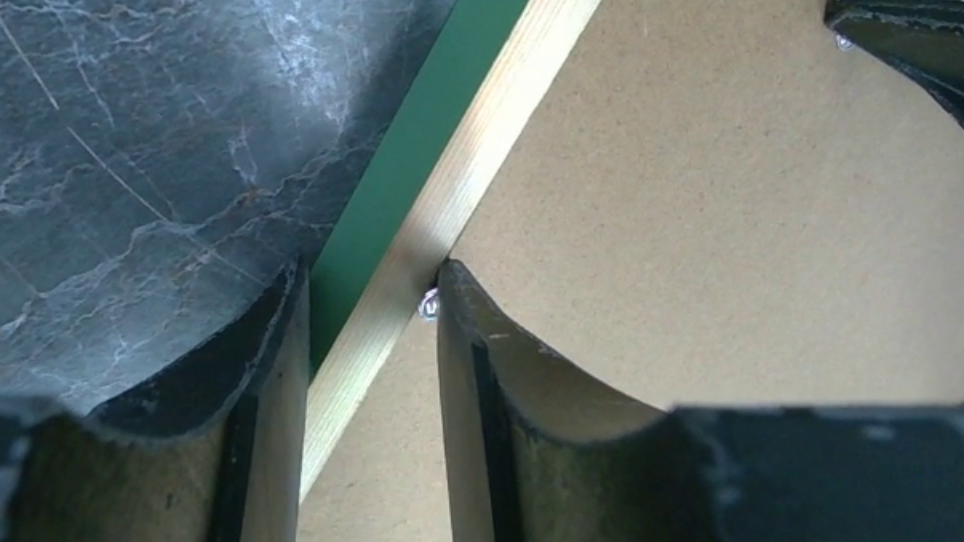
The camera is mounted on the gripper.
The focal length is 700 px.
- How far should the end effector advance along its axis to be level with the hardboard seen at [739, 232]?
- 36 mm
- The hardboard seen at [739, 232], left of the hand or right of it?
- right
